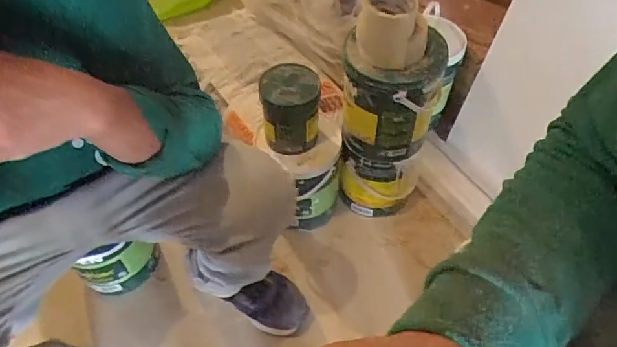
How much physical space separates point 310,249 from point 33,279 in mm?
565

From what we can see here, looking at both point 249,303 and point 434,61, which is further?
point 249,303

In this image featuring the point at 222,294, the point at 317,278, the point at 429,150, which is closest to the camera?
the point at 222,294

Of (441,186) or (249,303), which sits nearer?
(249,303)

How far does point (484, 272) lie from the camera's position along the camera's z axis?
27.4cm

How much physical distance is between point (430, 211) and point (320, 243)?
0.864 ft

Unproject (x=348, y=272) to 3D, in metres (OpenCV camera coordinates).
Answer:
(0.085, 0.213, 1.044)

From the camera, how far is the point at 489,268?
0.28 metres

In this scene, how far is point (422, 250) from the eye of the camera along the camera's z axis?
1065mm

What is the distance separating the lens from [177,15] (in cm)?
194.8

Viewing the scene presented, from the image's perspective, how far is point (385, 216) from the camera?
1105mm

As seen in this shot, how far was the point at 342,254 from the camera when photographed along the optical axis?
3.463 ft

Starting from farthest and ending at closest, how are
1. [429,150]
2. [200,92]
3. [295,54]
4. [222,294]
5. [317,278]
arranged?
[295,54] > [429,150] > [317,278] > [222,294] > [200,92]

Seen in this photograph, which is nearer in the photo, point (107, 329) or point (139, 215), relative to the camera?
point (139, 215)

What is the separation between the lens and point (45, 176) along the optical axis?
0.59 m

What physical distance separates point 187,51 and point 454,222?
0.82 m

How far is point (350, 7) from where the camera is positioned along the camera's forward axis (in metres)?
1.29

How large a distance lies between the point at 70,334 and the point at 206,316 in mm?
247

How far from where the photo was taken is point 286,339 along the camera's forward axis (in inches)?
36.97

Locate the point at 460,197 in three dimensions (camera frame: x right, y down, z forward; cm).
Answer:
(35.0, 5.4, 112.0)

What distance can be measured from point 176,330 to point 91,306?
171mm

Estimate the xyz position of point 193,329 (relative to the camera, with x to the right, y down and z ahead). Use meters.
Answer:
(-0.225, 0.307, 0.954)

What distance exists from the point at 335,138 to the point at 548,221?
27.06 inches
